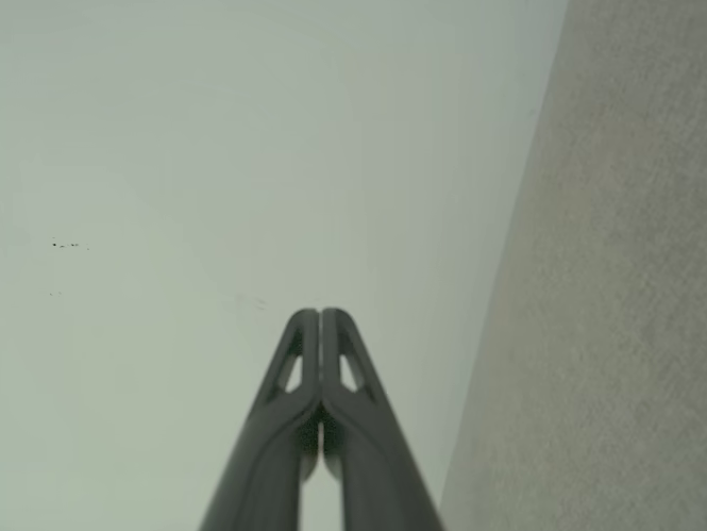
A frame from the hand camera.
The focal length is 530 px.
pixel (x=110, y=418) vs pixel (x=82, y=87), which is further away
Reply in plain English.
Pixel (x=110, y=418) is further away.
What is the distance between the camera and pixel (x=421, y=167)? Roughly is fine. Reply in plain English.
Roughly 60 centimetres.
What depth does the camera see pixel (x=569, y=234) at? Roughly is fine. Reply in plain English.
31 centimetres, roughly.
